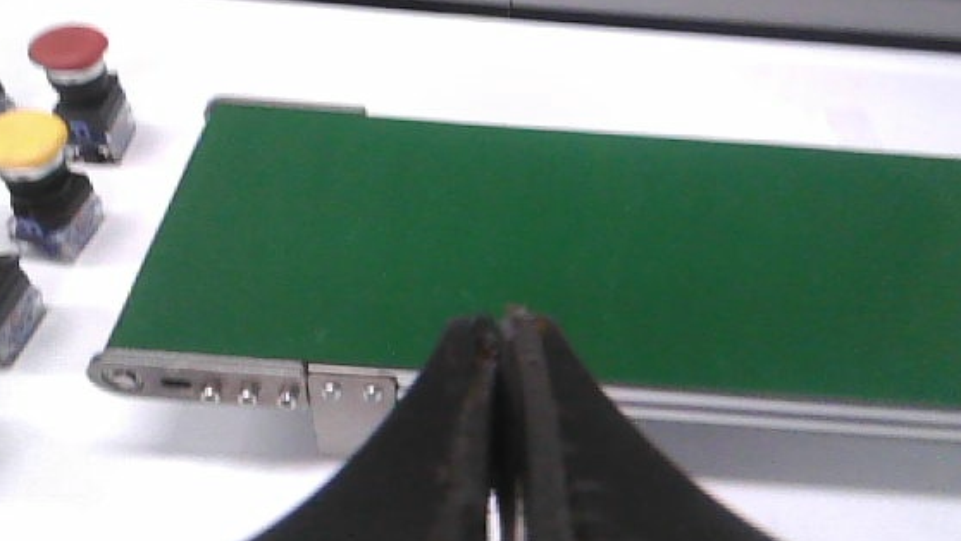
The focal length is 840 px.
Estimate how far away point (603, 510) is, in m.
0.07
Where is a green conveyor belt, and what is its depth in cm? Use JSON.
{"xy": [326, 238], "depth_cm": 36.7}
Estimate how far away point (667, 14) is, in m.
0.61
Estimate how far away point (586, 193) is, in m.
0.40
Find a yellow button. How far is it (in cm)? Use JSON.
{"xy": [19, 140], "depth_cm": 38.8}
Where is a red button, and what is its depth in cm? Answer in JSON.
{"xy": [69, 45], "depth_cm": 43.7}
